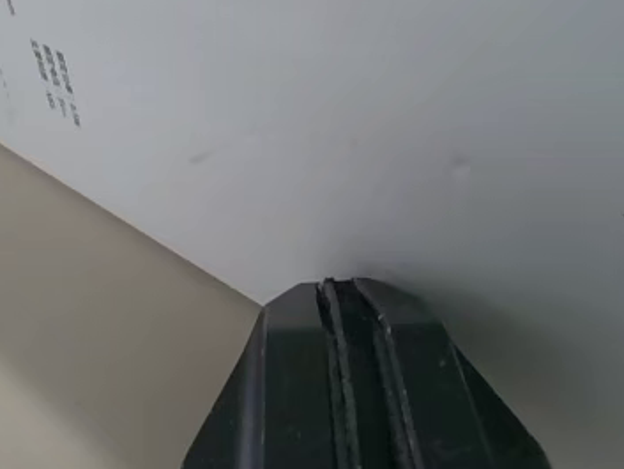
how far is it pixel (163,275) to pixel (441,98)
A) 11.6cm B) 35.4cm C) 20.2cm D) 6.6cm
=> D) 6.6cm
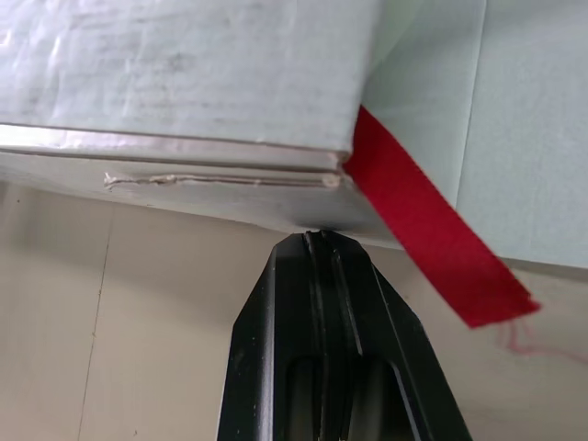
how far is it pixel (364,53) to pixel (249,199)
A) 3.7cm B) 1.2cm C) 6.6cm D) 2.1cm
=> A) 3.7cm
